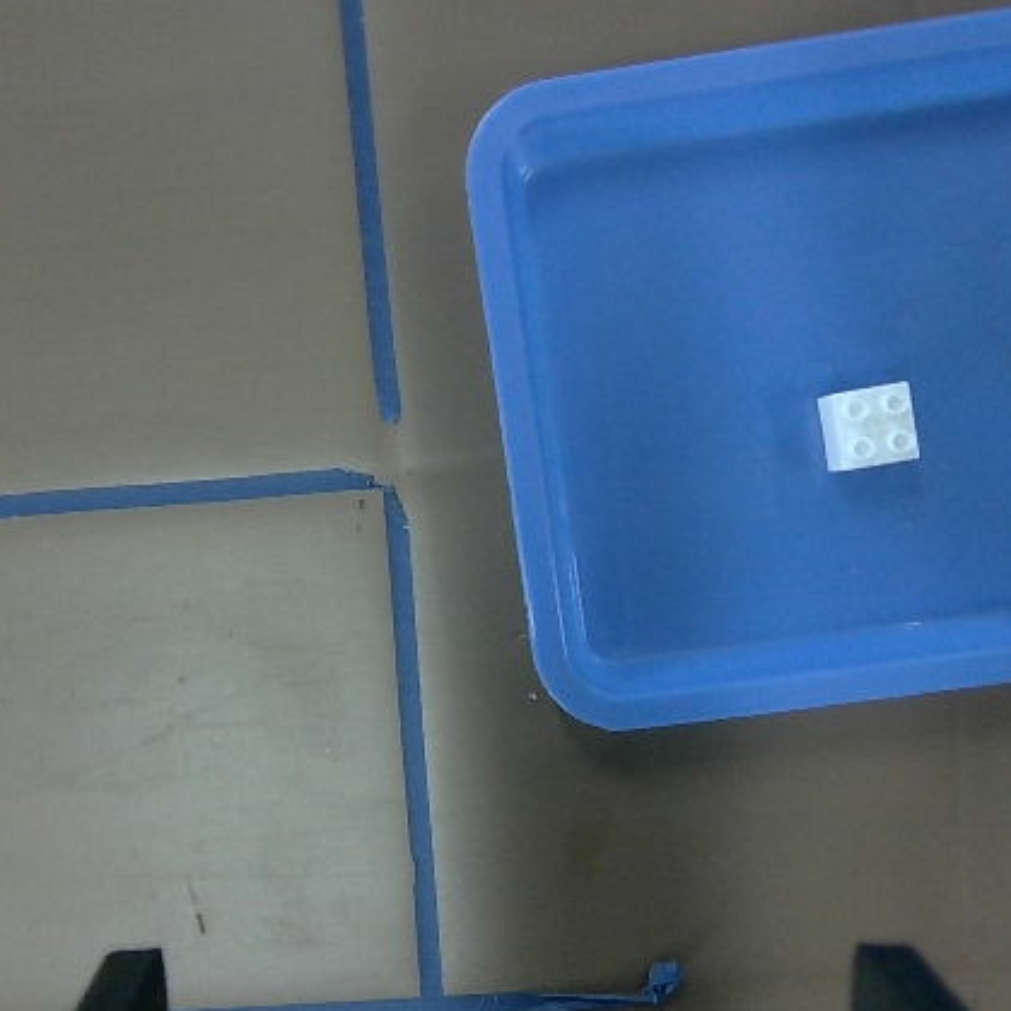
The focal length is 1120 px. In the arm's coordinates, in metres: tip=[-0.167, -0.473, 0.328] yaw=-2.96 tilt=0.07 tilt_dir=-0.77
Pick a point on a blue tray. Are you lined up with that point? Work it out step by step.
Blue tray: at (725, 240)
Where the gripper would land: (488, 649)
Gap right in the image: about 0.103 m
Gap up in the image: about 0.176 m
Image right, in the arm's axes = (cos(yaw), sin(yaw)) = (cos(-2.96), sin(-2.96)) = (-0.984, -0.181)
Image up, in the arm's axes = (-sin(yaw), cos(yaw)) = (0.181, -0.984)
Move = gap right * image right + gap up * image up = 0.103 * (-0.984, -0.181) + 0.176 * (0.181, -0.984) = (-0.069, -0.192) m
Target = tip + move = (-0.167, -0.473) + (-0.069, -0.192) = (-0.236, -0.665) m
Distance to move = sqrt((-0.069)^2 + (-0.192)^2) = 0.204 m
Lined up (within 0.02 m)? 0.204 >= 0.02, so no
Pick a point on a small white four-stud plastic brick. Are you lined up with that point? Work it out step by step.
Small white four-stud plastic brick: at (869, 421)
Where the gripper would land: (488, 649)
Gap right in the image: about 0.158 m
Gap up in the image: about 0.097 m
Image right, in the arm's axes = (cos(yaw), sin(yaw)) = (cos(-2.96), sin(-2.96)) = (-0.984, -0.181)
Image up, in the arm's axes = (-sin(yaw), cos(yaw)) = (0.181, -0.984)
Move = gap right * image right + gap up * image up = 0.158 * (-0.984, -0.181) + 0.097 * (0.181, -0.984) = (-0.138, -0.124) m
Target = tip + move = (-0.167, -0.473) + (-0.138, -0.124) = (-0.305, -0.597) m
Distance to move = sqrt((-0.138)^2 + (-0.124)^2) = 0.186 m
Lined up (within 0.02 m)? 0.186 >= 0.02, so no
